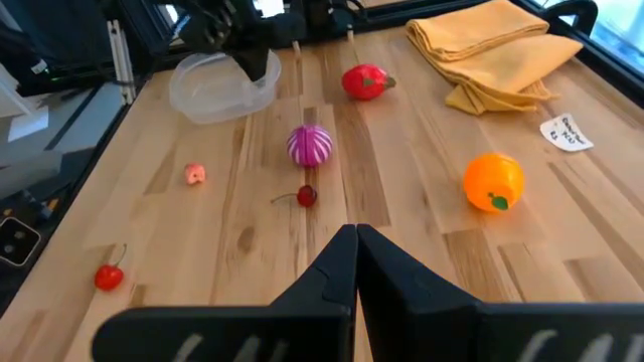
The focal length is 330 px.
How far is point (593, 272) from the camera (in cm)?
27.2
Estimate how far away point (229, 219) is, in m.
0.37
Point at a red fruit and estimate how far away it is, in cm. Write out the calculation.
Location: (367, 80)
Edges: (346, 91), (384, 72)
Apparent size = √((384 - 346)² + (91 - 72)²) = 42 px
Physical size ≈ 5.9 cm
Depth = focal length · physical size / apparent size = 330 · 5.9 / 42 = 46.4 cm
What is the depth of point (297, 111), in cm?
49.4
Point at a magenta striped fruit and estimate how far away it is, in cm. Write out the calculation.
Location: (309, 144)
Edges: (287, 146), (331, 146)
Apparent size = 331 - 287 = 44 px
Physical size ≈ 5.3 cm
Depth = focal length · physical size / apparent size = 330 · 5.3 / 44 = 39.8 cm
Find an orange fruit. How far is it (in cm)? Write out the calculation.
Location: (493, 180)
Edges: (493, 154), (493, 211)
Apparent size = 211 - 154 = 57 px
Physical size ≈ 5.4 cm
Depth = focal length · physical size / apparent size = 330 · 5.4 / 57 = 31.3 cm
